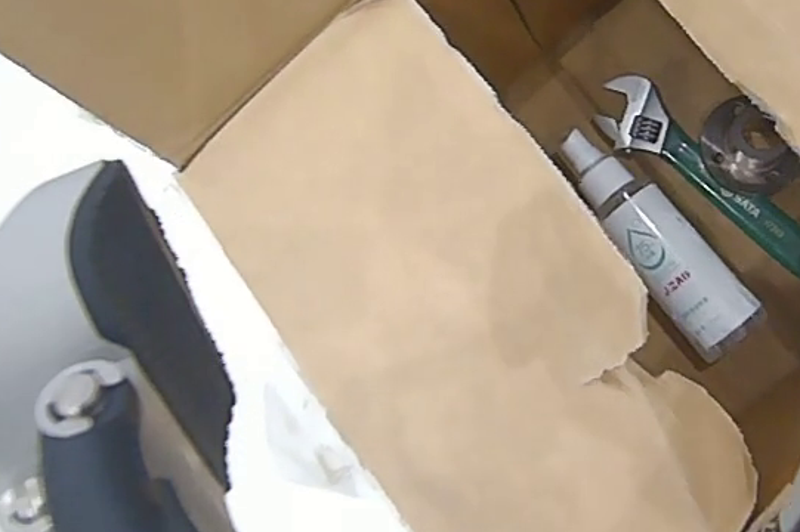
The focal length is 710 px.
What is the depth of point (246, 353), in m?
0.442
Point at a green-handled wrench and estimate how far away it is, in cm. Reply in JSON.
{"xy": [645, 126], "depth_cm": 39.5}
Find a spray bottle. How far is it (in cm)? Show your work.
Position in the image: (652, 234)
Opposite edges: (569, 133), (738, 339)
Apparent size = √((738 − 569)² + (339 − 133)²) = 266 px
Actual size ≈ 13.8 cm
Depth = focal length × actual size ÷ apparent size = 710 × 13.8 ÷ 266 = 36.8 cm
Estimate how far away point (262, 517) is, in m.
0.426
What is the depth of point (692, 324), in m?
0.353
